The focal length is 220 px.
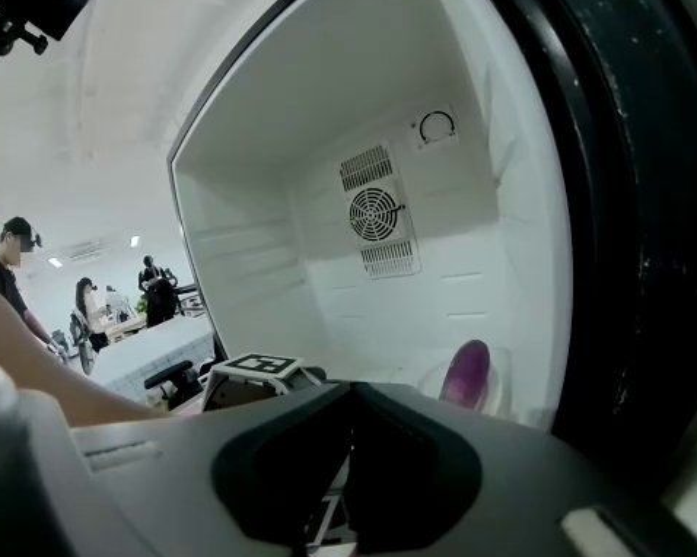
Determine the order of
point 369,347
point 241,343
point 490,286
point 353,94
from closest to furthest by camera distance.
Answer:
point 353,94 < point 490,286 < point 241,343 < point 369,347

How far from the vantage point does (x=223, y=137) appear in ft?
0.763

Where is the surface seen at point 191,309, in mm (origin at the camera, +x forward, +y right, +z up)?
(2274, -1838, -361)

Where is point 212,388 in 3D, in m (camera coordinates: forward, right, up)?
(0.166, -0.122, -0.097)

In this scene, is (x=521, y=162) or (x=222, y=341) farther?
(x=222, y=341)

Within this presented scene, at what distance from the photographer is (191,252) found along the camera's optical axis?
27.3 cm

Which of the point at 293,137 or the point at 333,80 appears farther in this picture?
the point at 293,137

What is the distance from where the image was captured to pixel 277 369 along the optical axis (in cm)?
17.7

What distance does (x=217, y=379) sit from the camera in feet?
0.538

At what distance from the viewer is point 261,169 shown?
1.123 feet

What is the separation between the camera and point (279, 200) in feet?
1.299

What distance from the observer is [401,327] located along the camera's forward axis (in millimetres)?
364

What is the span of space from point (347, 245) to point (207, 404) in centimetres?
29.8

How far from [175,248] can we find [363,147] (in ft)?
15.901

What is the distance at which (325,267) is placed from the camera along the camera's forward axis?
1.352 feet

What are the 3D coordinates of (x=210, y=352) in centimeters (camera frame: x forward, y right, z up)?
(104.4, -74.0, -39.1)

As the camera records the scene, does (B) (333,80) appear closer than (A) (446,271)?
Yes

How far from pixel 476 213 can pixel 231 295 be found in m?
0.364

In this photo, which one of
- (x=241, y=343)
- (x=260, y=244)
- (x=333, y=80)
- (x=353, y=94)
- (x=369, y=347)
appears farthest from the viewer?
(x=369, y=347)

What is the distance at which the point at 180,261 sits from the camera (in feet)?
12.362

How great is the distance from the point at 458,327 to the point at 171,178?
478 millimetres

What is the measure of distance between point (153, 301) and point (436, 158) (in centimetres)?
278.6

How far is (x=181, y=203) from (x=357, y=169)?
0.264m
